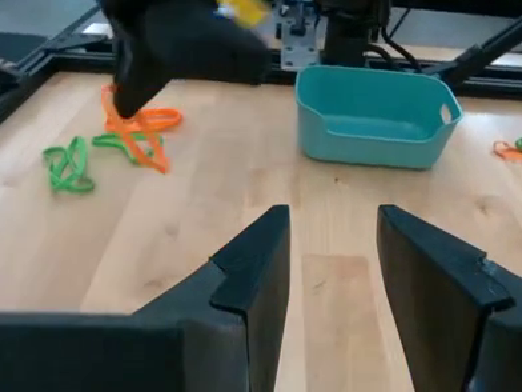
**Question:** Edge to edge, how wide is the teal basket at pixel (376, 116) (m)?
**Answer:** 0.142 metres

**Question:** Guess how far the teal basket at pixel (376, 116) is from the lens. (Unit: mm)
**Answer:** 473 millimetres

